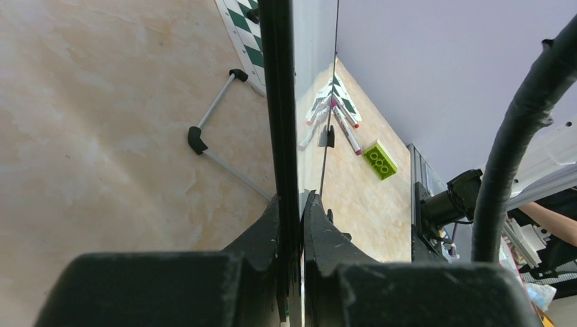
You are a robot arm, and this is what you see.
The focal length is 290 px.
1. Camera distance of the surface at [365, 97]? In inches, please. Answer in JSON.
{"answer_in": 30.3}
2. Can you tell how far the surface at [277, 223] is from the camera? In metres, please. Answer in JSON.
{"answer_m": 0.101}
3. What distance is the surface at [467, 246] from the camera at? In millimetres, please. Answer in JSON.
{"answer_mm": 715}
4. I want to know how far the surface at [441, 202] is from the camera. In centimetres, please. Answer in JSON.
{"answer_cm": 58.1}
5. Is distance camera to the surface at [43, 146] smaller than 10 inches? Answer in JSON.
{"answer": true}
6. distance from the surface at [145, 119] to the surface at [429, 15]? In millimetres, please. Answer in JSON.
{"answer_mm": 744}
